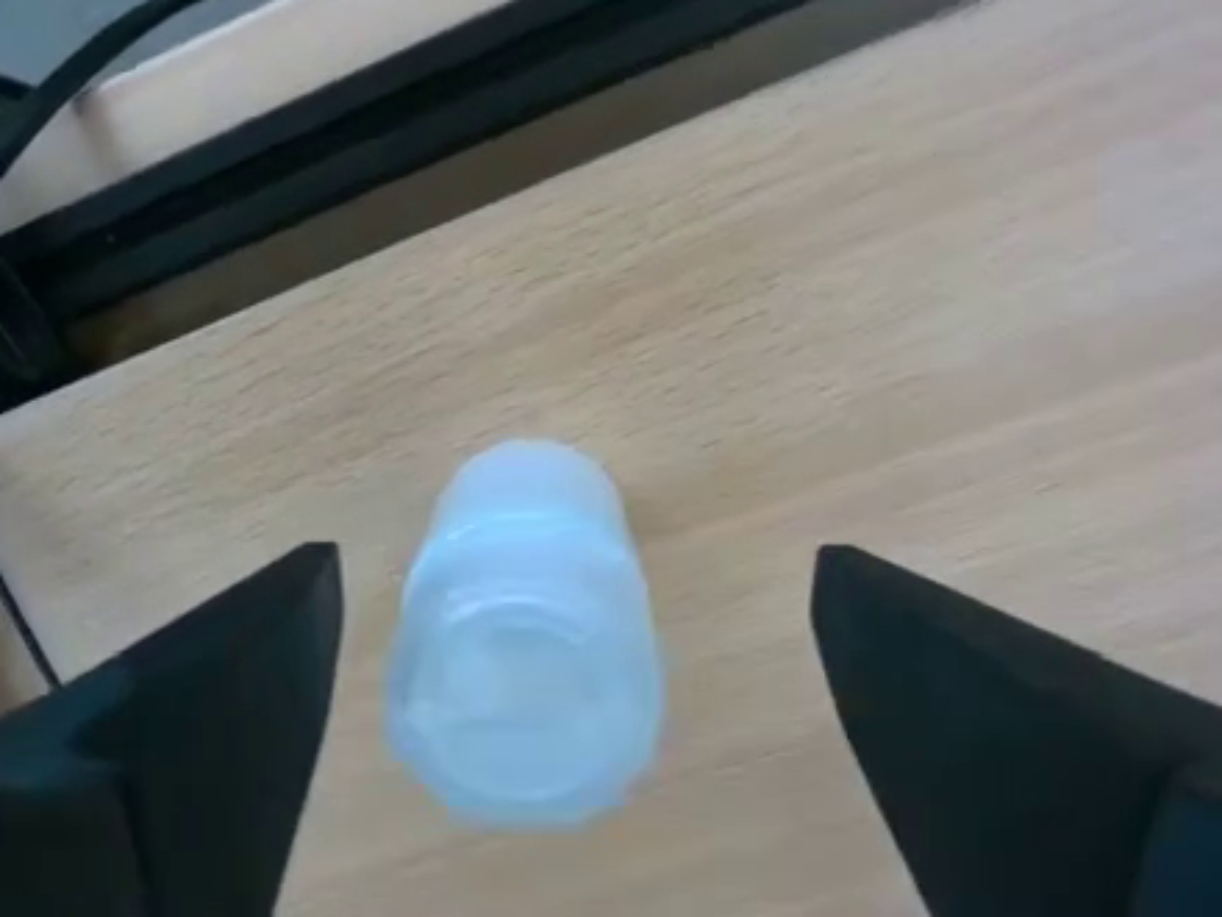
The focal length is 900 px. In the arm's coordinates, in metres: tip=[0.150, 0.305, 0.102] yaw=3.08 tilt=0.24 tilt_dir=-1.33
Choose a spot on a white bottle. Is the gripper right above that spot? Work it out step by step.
White bottle: at (526, 684)
Spot straight below the gripper: (582, 582)
Gap right in the image ≈ -0.006 m
Gap up in the image ≈ -0.006 m
Image right, in the arm's axes = (cos(yaw), sin(yaw)) = (cos(3.08), sin(3.08)) = (-0.998, 0.062)
Image up, in the arm's axes = (-sin(yaw), cos(yaw)) = (-0.062, -0.998)
Move = gap right × image right + gap up × image up = -0.006 × (-0.998, 0.062) + (-0.006) × (-0.062, -0.998) = (0.006, 0.006) m
Goal = tip + move = (0.150, 0.305) + (0.006, 0.006) = (0.156, 0.311) m
Length of the move = √(0.006² + 0.006²) = 0.008 m
Lined up (within 0.02 m)? 0.008 < 0.02, so yes
